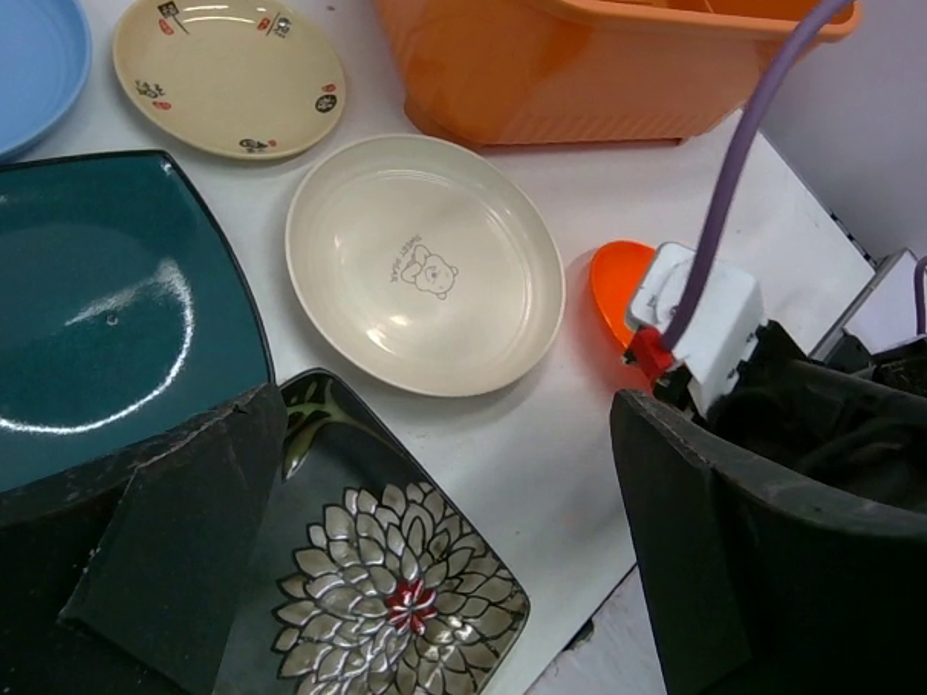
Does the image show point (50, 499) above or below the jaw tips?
below
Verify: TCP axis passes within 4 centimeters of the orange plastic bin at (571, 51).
no
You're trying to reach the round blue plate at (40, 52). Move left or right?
left
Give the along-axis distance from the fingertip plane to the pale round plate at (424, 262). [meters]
~0.229 meters
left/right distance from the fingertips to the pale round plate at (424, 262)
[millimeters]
26 millimeters left
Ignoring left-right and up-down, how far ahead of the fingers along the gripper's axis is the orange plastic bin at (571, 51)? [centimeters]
~29.7 centimeters
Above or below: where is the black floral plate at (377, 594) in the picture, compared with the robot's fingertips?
below
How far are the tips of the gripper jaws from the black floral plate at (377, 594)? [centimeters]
~22.2 centimeters
